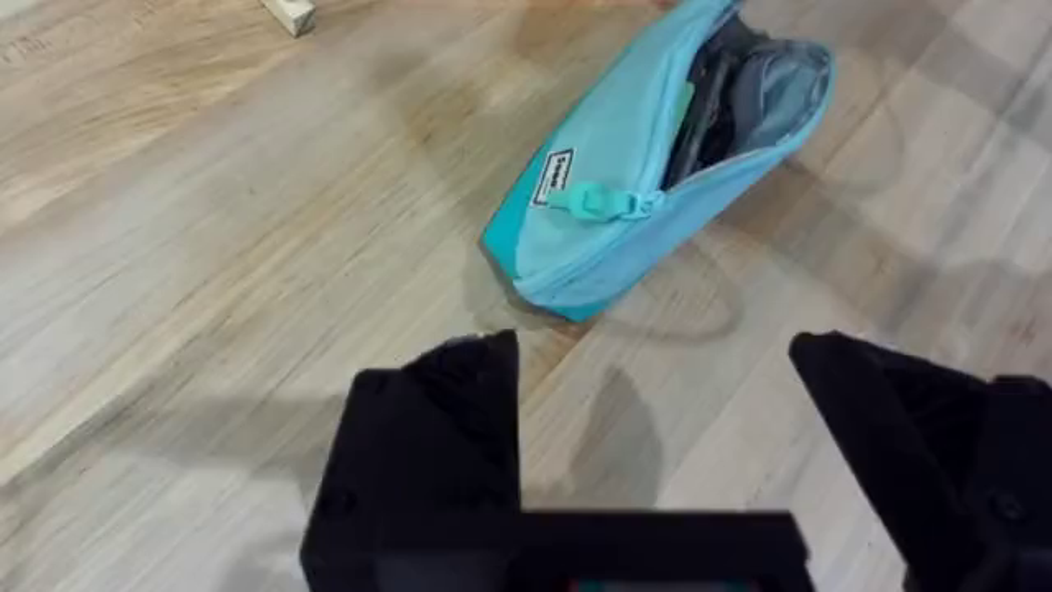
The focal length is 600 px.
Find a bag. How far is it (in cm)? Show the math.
Location: (702, 107)
Opposite edges: (598, 81), (711, 217)
Span in pixels = sqrt((711 - 598)**2 + (217 - 81)**2) = 177 px
Physical span ~ 9.7 cm
Depth = focal length * physical span / span in pixels = 600 * 9.7 / 177 = 32.9 cm
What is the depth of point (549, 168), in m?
0.318
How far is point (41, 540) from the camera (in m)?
0.249
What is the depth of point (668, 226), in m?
0.292
